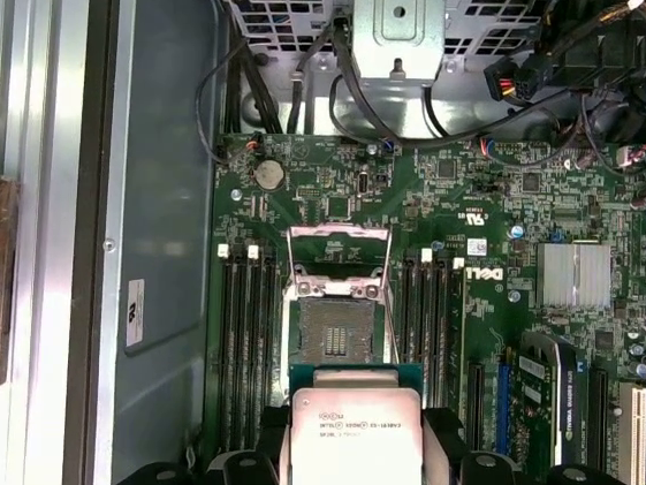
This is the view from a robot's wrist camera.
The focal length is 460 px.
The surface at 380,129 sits 28 cm from the camera.
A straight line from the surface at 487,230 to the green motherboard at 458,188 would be 4 cm long.
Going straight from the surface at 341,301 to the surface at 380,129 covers 12 cm.
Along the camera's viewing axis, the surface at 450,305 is 31 cm out.
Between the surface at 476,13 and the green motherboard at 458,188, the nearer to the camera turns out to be the surface at 476,13.
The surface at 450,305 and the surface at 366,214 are 8 cm apart.
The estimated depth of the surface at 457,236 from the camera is 32 cm.
